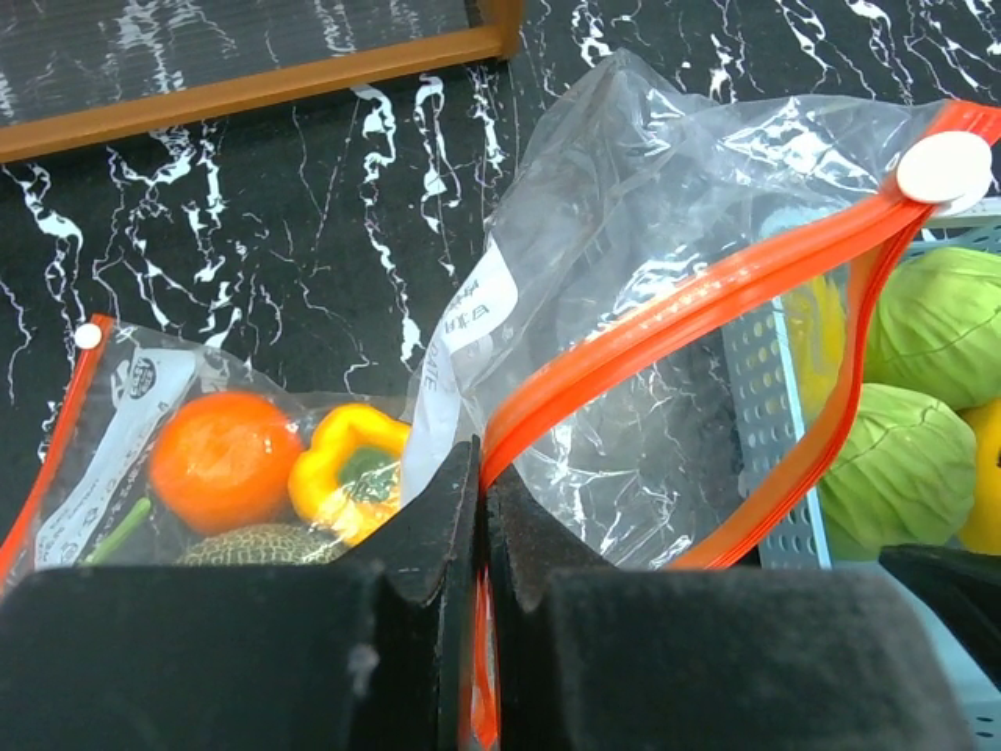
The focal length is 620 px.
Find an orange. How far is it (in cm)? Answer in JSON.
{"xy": [224, 457], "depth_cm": 29.2}
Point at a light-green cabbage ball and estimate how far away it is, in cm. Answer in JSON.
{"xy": [898, 484], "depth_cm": 28.6}
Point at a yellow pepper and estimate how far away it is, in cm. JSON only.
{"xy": [355, 426], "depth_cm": 29.9}
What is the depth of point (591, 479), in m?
0.370
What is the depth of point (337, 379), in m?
0.381
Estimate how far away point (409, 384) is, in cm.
38.2
